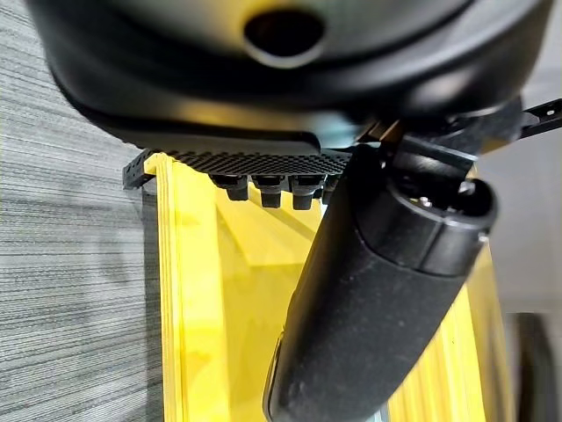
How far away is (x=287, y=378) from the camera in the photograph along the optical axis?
0.074 m

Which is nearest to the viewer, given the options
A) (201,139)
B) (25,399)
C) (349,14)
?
(349,14)

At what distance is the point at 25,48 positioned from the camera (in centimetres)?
47.0

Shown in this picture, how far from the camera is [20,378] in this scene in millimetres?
417

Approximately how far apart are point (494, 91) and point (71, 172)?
64.7 cm

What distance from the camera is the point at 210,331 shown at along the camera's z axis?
0.453m

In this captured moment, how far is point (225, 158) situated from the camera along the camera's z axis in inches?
2.97

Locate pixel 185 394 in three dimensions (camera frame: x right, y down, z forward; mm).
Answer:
(-165, 262, 404)

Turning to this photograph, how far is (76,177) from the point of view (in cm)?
50.5

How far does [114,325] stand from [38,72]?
0.497 meters

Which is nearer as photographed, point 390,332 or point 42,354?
point 390,332

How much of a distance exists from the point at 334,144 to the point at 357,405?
6.8 centimetres

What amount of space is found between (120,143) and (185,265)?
33.5 cm

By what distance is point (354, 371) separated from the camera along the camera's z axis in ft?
0.221

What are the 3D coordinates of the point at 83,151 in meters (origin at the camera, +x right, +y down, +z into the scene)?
(-0.410, -0.137, 0.518)

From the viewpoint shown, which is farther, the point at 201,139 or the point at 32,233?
the point at 32,233

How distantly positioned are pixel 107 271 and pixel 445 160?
2.049 ft

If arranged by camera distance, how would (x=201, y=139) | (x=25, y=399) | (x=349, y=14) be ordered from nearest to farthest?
1. (x=349, y=14)
2. (x=201, y=139)
3. (x=25, y=399)

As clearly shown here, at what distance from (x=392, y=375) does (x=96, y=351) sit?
617 millimetres

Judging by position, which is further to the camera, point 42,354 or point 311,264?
point 42,354

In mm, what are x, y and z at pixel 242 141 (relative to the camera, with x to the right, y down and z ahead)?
(-12, -18, 61)

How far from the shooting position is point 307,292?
0.225 ft

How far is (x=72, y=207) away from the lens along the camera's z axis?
495mm
